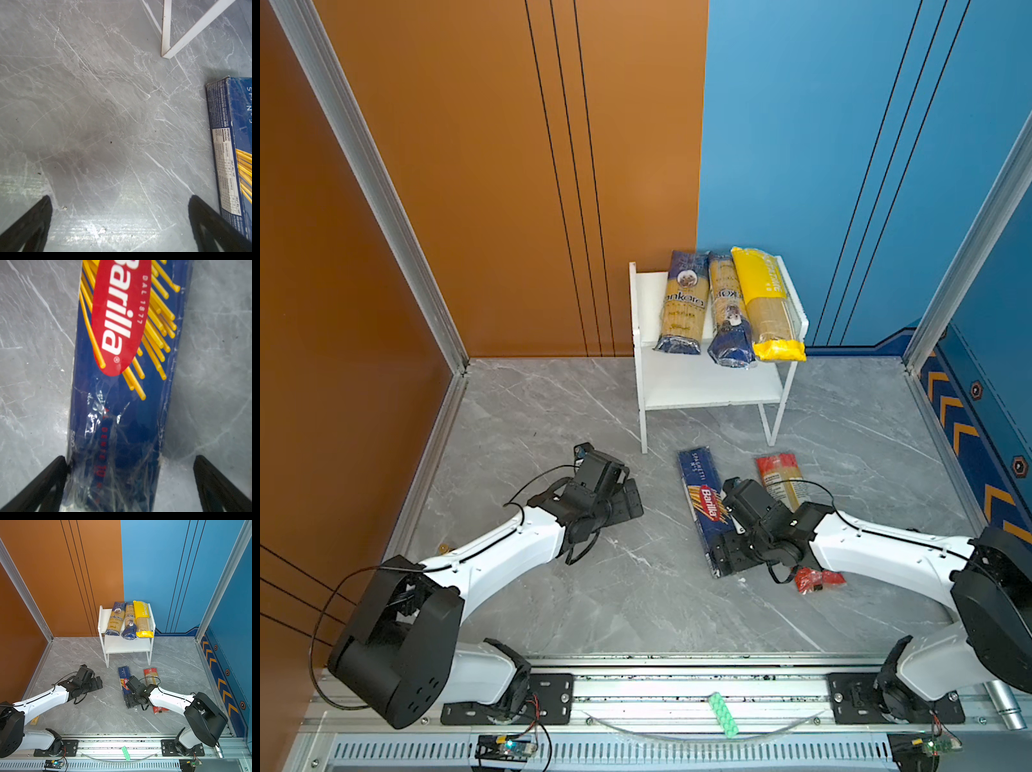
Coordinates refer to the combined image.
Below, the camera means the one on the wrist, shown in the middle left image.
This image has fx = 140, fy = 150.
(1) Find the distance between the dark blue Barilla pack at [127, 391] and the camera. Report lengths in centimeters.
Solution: Looks like 8.1 cm.
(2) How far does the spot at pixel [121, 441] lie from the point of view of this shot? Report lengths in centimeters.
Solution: Its depth is about 8.4 cm.
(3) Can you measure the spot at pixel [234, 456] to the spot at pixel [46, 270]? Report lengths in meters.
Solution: It's about 0.221 m.
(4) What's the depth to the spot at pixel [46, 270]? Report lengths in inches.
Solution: 5.1 in or so.
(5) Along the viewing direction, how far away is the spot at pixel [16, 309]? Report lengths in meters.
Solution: Roughly 0.138 m.
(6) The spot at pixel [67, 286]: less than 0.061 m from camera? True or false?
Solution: false
